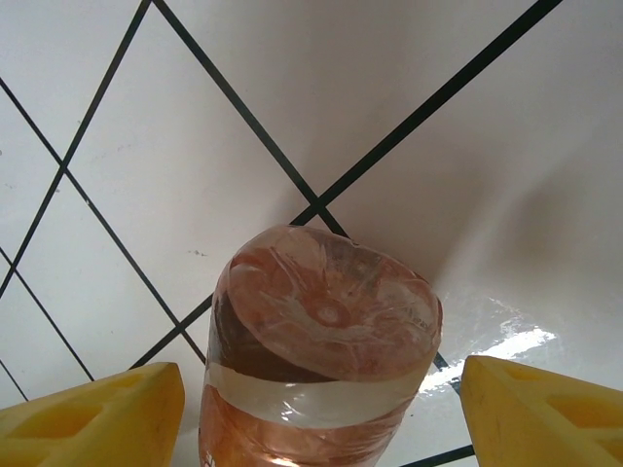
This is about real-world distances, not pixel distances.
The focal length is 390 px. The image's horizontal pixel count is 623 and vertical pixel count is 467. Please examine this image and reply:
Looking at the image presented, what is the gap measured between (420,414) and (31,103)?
0.741 feet

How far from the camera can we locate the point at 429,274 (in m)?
0.122

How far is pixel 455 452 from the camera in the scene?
0.136 meters

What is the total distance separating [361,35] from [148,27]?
0.281ft

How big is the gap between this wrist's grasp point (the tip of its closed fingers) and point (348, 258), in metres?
0.034

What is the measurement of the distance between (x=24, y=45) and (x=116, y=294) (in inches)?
4.95

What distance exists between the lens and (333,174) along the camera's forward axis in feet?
0.418

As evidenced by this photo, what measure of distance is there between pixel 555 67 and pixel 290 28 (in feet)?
0.247

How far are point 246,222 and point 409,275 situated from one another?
66 millimetres

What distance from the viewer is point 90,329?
222mm

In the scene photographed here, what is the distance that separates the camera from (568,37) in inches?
3.57

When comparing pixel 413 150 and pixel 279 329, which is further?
pixel 413 150

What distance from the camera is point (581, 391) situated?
0.070 meters

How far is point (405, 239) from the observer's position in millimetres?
123

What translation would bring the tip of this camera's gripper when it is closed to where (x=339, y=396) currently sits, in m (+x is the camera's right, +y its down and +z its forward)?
(0.004, -0.001, -0.012)

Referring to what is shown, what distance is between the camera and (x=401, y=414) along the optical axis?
9.2cm

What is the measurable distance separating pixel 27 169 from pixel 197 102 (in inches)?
4.98

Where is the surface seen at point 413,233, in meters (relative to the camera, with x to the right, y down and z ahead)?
(0.032, -0.001, 0.121)

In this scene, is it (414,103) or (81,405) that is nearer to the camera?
(81,405)

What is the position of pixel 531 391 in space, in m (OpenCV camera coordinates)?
(0.041, 0.028, 0.070)

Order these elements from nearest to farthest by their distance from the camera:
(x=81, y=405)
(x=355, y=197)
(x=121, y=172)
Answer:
(x=81, y=405)
(x=355, y=197)
(x=121, y=172)

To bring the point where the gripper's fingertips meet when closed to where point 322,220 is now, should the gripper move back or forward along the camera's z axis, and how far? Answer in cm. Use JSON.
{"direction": "forward", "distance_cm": 4.1}

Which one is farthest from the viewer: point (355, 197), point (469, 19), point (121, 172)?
point (121, 172)

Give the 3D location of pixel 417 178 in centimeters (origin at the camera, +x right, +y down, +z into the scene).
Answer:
(3.2, -1.8, 11.6)

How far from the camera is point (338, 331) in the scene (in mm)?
90

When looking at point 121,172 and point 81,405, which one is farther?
point 121,172

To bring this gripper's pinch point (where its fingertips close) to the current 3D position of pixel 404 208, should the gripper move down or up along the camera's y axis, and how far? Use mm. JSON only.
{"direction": "up", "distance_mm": 43}
